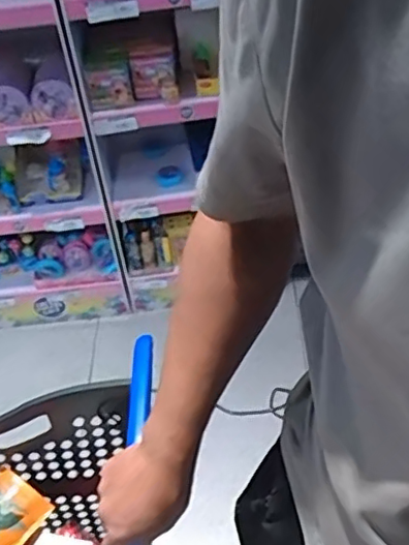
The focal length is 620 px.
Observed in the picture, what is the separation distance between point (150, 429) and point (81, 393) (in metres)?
0.441

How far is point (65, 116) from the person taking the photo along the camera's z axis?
4.607 ft

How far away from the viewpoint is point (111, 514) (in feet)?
1.812

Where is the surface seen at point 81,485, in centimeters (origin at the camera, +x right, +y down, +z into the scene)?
(-22.3, 38.9, 111.3)

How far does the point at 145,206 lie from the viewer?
5.333ft

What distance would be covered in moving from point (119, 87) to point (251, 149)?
114.8cm

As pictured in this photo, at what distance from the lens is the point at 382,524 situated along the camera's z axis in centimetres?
33.9

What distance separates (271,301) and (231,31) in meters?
0.262

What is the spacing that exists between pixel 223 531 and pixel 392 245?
121.1 cm

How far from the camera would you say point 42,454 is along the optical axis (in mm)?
1060

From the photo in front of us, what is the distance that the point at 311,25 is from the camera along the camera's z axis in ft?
0.813

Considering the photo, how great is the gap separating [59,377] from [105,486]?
3.981 ft

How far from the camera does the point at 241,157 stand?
343 mm

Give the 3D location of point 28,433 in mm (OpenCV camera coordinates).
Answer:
(-287, 266, 1007)

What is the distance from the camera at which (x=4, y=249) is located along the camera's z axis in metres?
1.745

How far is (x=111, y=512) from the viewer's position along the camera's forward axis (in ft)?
1.812

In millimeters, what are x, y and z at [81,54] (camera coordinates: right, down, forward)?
(-255, -449, 1312)
